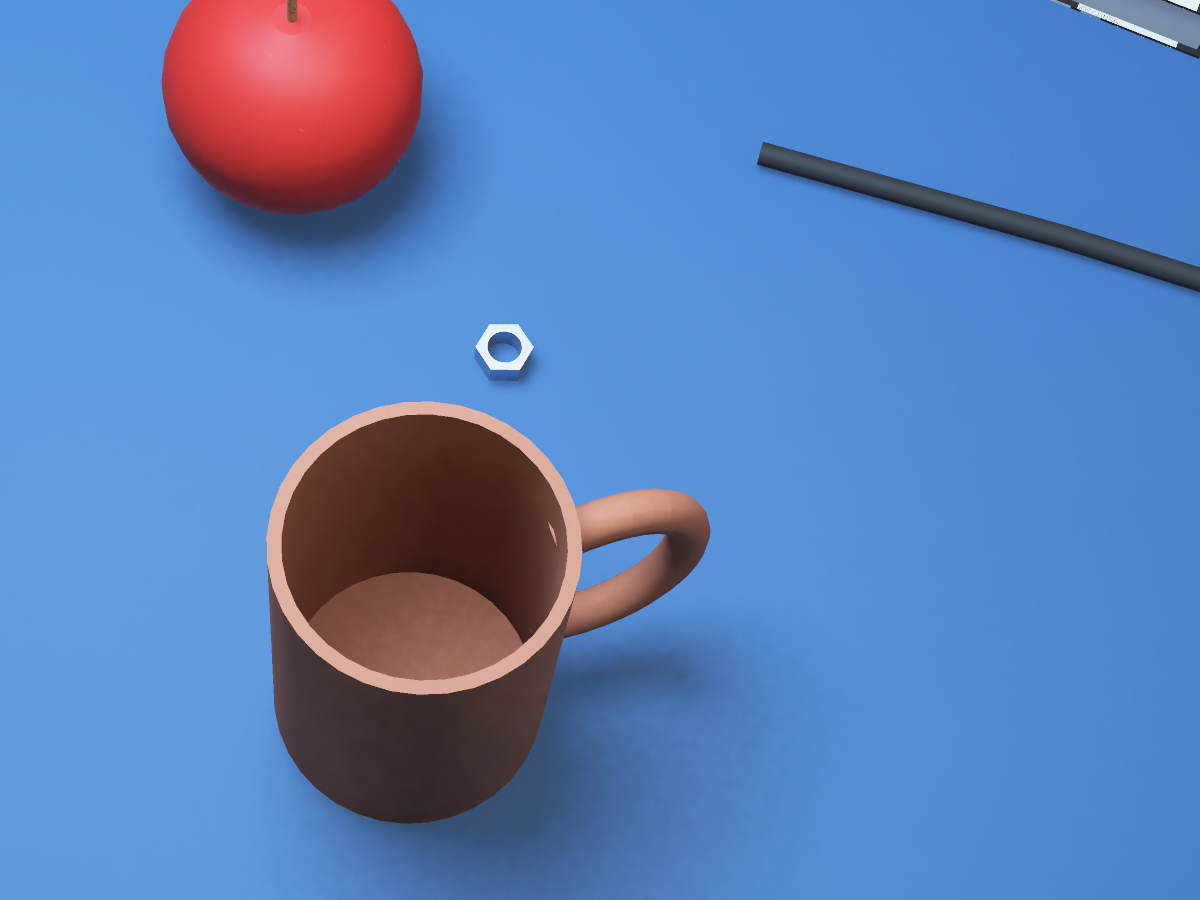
[INFO] measured depth of the nut @ (506, 337): 64 cm
[INFO] distance from pixel (280, 174) to the mug @ (440, 596): 11 cm
[INFO] the mug @ (440, 596) observed depth: 61 cm
[INFO] depth at pixel (1124, 21): 70 cm
[INFO] range the nut @ (506, 337) to pixel (616, 161): 6 cm
